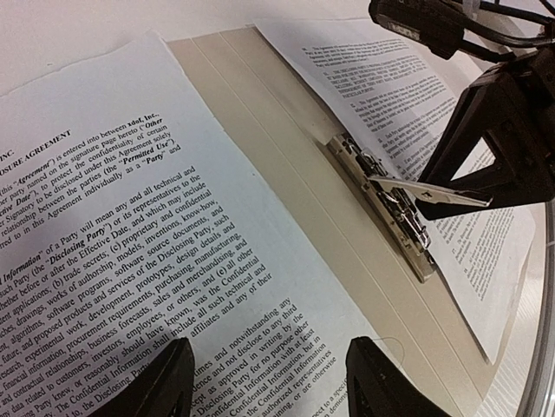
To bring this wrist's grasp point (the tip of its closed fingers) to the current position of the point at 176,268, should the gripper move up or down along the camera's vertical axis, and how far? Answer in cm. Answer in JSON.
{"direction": "up", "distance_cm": 2.7}

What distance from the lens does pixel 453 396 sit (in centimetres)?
13.2

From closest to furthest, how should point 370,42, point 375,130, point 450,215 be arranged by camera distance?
point 450,215
point 375,130
point 370,42

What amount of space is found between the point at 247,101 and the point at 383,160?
94 mm

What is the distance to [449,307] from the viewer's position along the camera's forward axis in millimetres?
156

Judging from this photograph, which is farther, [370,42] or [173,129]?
[370,42]

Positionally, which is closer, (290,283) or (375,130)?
(290,283)

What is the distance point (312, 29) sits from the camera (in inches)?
8.68

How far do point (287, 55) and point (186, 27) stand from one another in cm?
7.3

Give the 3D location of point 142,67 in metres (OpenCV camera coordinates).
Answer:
(-0.071, -0.077, 0.145)

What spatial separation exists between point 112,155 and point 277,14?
0.183 m

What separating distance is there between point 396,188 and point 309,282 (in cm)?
8.2

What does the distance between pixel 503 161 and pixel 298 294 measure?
131 mm

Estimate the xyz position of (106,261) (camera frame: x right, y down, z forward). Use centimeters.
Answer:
(-6.4, 2.3, 10.3)

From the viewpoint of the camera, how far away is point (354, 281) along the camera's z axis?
13.9 cm

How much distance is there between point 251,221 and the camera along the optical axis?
0.133m

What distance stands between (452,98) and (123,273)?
34.8 centimetres

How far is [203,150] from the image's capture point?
13.8 cm

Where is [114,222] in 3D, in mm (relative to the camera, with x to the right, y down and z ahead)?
(-63, 8, 110)

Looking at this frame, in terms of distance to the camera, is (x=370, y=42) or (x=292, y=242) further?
(x=370, y=42)

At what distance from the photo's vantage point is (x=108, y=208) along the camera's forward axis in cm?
11.1

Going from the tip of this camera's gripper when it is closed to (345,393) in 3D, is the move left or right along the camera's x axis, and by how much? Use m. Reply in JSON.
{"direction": "right", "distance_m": 0.036}

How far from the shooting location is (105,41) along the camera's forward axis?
143 mm

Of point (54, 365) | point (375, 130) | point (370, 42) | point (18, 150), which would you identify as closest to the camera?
point (54, 365)

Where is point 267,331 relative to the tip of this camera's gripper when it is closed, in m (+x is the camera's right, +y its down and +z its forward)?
(0.000, 0.000, 0.022)

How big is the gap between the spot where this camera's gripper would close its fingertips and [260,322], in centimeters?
2.3

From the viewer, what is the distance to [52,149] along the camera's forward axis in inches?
4.32
